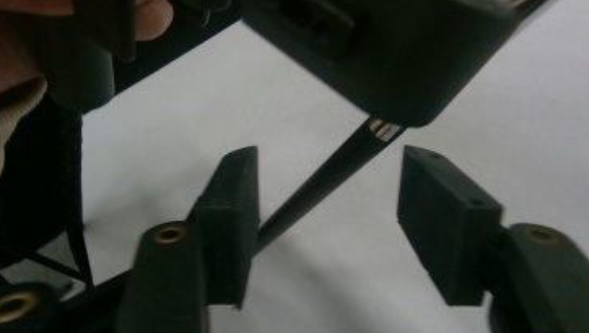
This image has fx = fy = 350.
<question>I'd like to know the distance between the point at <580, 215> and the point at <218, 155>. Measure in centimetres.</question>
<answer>About 22.3 centimetres.</answer>
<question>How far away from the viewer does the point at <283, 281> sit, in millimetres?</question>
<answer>About 179 millimetres.</answer>
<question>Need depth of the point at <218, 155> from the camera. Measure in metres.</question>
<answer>About 0.277 metres.</answer>
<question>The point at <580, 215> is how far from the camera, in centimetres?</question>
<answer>About 14.6 centimetres.</answer>
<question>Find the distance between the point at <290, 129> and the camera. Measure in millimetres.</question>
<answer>About 264 millimetres.</answer>
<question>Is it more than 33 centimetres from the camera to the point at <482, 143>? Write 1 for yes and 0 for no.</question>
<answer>0</answer>
